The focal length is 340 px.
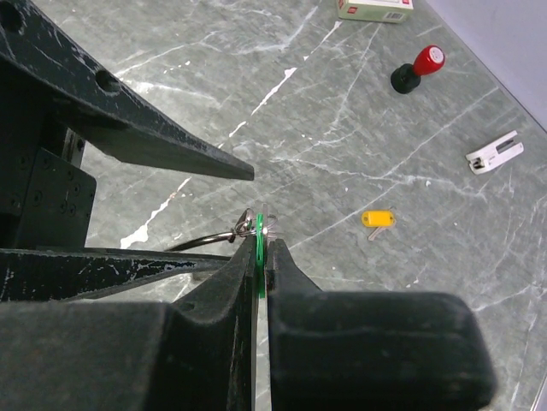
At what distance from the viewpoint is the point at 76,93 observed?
11.0 cm

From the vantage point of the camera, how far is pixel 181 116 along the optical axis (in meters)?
0.407

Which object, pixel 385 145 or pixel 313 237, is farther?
pixel 385 145

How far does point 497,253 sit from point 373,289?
235 mm

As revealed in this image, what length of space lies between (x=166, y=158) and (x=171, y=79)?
0.293m

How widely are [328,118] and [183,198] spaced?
0.744 ft

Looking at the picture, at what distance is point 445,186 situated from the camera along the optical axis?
0.516 m

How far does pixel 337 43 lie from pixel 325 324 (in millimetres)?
527

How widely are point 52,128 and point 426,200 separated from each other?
47.6 centimetres

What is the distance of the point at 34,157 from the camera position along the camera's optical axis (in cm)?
12.5

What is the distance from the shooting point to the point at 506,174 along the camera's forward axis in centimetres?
56.1

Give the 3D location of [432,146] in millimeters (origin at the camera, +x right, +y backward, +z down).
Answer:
(236, -520, -87)

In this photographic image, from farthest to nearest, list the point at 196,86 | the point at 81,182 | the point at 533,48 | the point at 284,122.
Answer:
the point at 533,48, the point at 284,122, the point at 196,86, the point at 81,182

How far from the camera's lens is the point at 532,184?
0.577 meters

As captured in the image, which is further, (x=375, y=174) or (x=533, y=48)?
(x=533, y=48)

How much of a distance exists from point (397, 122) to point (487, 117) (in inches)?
7.41

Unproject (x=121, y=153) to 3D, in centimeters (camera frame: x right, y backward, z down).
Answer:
(-7.4, -15.7, -2.3)

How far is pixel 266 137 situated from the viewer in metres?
0.436

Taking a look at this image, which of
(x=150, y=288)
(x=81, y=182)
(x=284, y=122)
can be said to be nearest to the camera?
(x=81, y=182)

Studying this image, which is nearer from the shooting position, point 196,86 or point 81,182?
point 81,182

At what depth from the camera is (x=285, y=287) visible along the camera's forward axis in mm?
92

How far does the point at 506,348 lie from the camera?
1.654 ft

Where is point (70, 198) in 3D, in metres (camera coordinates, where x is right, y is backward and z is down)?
(-0.095, -0.151, -0.002)
